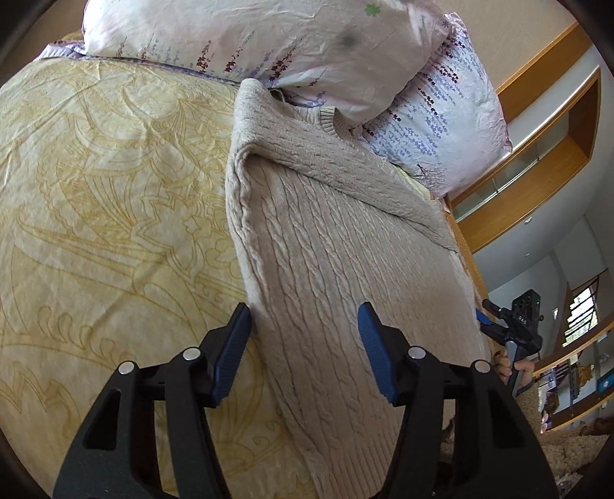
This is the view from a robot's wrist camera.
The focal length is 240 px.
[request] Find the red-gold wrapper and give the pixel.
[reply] Not in frame.
[request] Could you estimate how far the yellow patterned sheet seen at column 107, row 214 is from the camera?
[reply] 9.5 centimeters.
[request] What's the depth to point column 374, row 207?
[reply] 29.8 centimeters.
[request] At what distance from the camera does point column 192, row 206 appear?
[reply] 13.7 centimeters.
